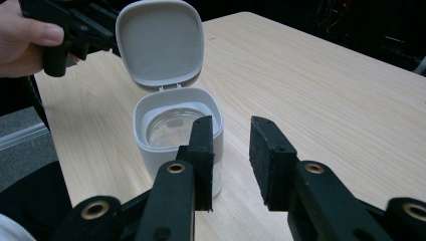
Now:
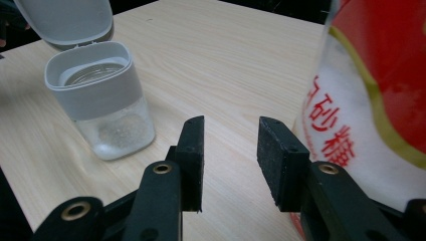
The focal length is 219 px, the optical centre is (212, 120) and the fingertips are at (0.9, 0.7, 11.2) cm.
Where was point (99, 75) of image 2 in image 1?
[177, 118]
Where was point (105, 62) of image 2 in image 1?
[187, 107]
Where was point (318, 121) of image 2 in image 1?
out of view
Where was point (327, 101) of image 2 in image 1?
out of view
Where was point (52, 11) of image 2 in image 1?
[147, 53]
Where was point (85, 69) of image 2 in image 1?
[166, 112]
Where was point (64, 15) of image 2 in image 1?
[157, 57]
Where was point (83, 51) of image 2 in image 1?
[168, 94]
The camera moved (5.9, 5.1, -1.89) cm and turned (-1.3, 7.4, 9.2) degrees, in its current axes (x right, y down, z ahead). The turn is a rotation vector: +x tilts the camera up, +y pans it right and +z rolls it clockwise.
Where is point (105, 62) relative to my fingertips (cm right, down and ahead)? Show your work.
Same point in image 1: (187, 107)
Lens distortion: small
Without the rotation = (187, 107) rotated by (1.3, -7.4, -9.2) degrees = (156, 108)
Parallax in x = 156 - 105 = 51 px
Pixels from centre = 156 - 212 = -56 px
Depth = (focal length · move right - pixels from centre · move ahead) / parallax = (219 · 5.9 - (-56) · (-1.89)) / 51 = (1292.1 - 105.84) / 51 = 1186.26 / 51 = 23.3 cm
Right of the camera = (x - centre x) · depth / focal length = (105 - 212) · 23.3 / 219 = -11.4 cm
Down from the camera = (y - centre y) · depth / focal length = (62 - 120) · 23.3 / 219 = -6.2 cm
Offset = (right, down, depth) - fingertips = (-11.4, -6.2, 23.3) - (0.9, 0.7, 11.2) = (-12.3, -6.9, 12.1) cm
Between the fingers? no
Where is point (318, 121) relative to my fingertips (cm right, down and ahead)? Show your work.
Same point in image 1: out of view, so can't triangulate
Depth by eye ≈ 13.5 cm
Right of the camera = (x - centre x) · depth / focal length = (318 - 212) · 13.5 / 219 = 6.5 cm
Down from the camera = (y - centre y) · depth / focal length = (121 - 120) · 13.5 / 219 = 0.1 cm
Offset = (right, down, depth) - fingertips = (6.5, 0.1, 13.5) - (0.9, 0.7, 11.2) = (5.6, -0.6, 2.3) cm
Between the fingers? no
